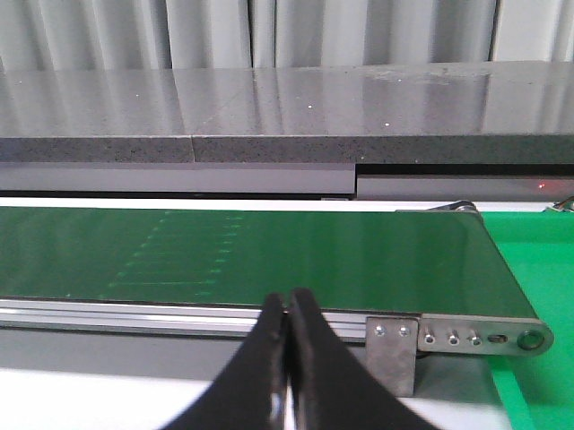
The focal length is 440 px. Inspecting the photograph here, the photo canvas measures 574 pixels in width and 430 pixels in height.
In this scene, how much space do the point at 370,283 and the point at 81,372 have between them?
0.235 meters

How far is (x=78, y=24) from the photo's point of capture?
3.961 feet

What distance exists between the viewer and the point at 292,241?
0.381m

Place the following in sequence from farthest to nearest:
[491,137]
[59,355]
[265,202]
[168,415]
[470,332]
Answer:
[265,202]
[491,137]
[59,355]
[168,415]
[470,332]

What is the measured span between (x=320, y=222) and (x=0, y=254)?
0.280 meters

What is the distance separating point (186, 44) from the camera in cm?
118.4

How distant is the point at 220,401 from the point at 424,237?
0.331m

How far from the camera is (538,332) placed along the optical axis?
0.904ft

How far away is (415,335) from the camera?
28.8 centimetres

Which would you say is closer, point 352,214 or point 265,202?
point 352,214

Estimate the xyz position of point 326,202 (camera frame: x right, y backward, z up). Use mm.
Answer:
(50, -615, 5)

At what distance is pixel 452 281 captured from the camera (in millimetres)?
317

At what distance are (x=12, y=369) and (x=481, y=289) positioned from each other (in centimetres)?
36.1

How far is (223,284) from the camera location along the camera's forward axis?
0.329m

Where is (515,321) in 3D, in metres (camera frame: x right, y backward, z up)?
(0.140, -0.276, -0.072)

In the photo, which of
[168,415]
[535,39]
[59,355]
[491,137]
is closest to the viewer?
[168,415]

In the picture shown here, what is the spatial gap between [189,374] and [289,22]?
3.300 feet

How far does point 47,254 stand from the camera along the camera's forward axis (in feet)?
1.239

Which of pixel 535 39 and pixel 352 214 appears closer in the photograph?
pixel 352 214

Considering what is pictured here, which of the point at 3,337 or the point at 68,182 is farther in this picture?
the point at 68,182

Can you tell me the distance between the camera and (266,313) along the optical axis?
0.099 meters

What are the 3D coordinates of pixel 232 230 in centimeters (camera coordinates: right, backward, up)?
(-5.3, -40.3, -2.3)

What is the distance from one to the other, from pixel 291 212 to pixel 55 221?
0.232 metres
